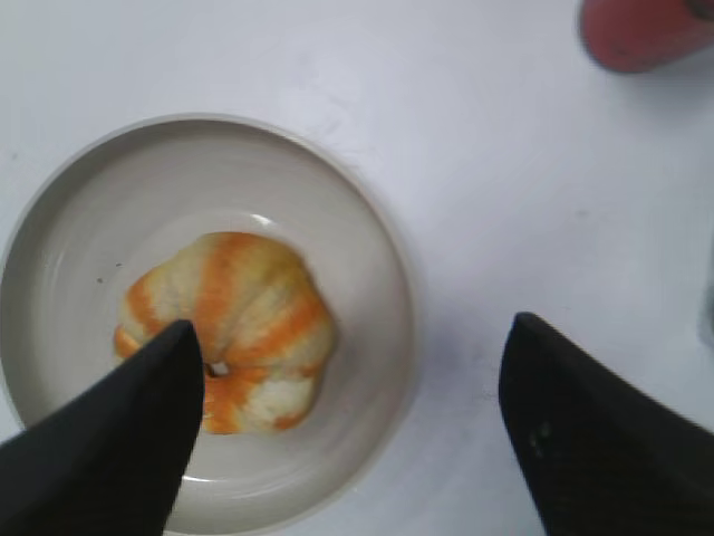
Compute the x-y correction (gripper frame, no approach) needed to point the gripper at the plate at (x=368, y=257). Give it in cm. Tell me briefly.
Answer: It's 1.0 cm right and 4.8 cm down.
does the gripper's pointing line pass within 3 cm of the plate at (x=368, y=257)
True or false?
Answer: false
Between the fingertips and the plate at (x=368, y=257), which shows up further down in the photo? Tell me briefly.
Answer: In the photo, the fingertips appear further down.
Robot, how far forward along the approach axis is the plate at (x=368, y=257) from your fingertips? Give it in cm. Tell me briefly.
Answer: 15.5 cm or so.
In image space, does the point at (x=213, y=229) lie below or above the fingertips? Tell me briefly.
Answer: The point at (x=213, y=229) appears above the fingertips in the frame.
